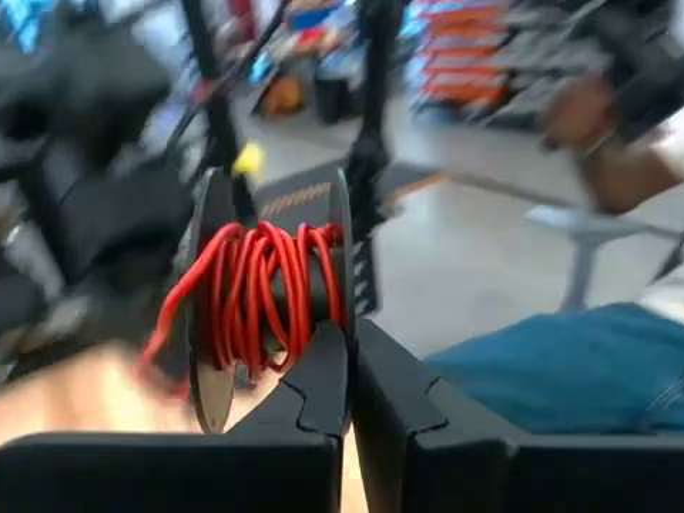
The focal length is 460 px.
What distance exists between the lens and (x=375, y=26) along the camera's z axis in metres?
0.74

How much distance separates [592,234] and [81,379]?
0.89 m

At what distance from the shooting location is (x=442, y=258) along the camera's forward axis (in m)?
2.20

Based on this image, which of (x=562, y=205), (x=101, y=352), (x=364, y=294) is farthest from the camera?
(x=562, y=205)

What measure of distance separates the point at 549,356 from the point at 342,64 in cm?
446.4

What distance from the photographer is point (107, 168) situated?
26.7cm

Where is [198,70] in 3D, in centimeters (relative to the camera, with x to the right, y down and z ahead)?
(-19.9, -25.8, 62.7)

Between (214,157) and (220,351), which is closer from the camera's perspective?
(220,351)

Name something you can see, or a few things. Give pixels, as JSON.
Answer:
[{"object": "cords", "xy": [261, 291]}]

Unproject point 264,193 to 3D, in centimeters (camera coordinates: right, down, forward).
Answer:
(-57.0, -46.1, 333.3)

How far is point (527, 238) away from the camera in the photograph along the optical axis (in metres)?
2.24

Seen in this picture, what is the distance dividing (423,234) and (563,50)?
1876 mm

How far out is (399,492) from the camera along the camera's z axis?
0.07 metres

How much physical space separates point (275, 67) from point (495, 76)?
2596mm

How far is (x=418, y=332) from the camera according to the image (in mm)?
1751

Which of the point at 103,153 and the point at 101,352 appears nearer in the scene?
the point at 103,153

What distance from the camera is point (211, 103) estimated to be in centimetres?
65.1

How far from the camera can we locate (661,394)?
67.1 cm
